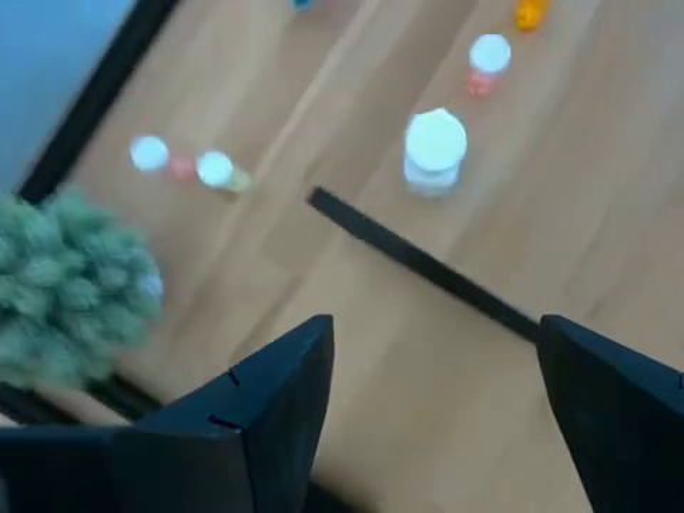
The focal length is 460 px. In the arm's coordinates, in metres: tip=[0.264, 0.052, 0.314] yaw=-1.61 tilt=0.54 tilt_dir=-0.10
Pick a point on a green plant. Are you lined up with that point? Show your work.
Green plant: at (47, 292)
Spot straight below the gripper: (391, 348)
Offset right in the picture ~ -0.229 m
Offset up in the picture ~ 0.035 m
Picture right, in the arm's axes = (cos(yaw), sin(yaw)) = (cos(-1.61), sin(-1.61)) = (-0.039, -0.999)
Picture up, in the arm's axes = (-sin(yaw), cos(yaw)) = (0.999, -0.039)
Move = offset right * picture right + offset up * picture up = -0.229 * (-0.039, -0.999) + 0.035 * (0.999, -0.039) = (0.044, 0.227) m
Target = tip + move = (0.264, 0.052) + (0.044, 0.227) = (0.308, 0.279) m
Length of the move = sqrt(0.044**2 + 0.227**2) = 0.231 m
Lined up (within 0.02 m)? 0.231 >= 0.02, so no
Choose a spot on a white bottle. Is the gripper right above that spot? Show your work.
White bottle: at (436, 133)
Spot straight below the gripper: (391, 348)
Offset right in the picture ~ 0.025 m
Offset up in the picture ~ 0.135 m
Picture right, in the arm's axes = (cos(yaw), sin(yaw)) = (cos(-1.61), sin(-1.61)) = (-0.039, -0.999)
Picture up, in the arm's axes = (-sin(yaw), cos(yaw)) = (0.999, -0.039)
Move = offset right * picture right + offset up * picture up = 0.025 * (-0.039, -0.999) + 0.135 * (0.999, -0.039) = (0.134, -0.030) m
Target = tip + move = (0.264, 0.052) + (0.134, -0.030) = (0.398, 0.022) m
Length of the move = sqrt(0.134**2 + (-0.030)**2) = 0.137 m
Lined up (within 0.02 m)? 0.137 >= 0.02, so no
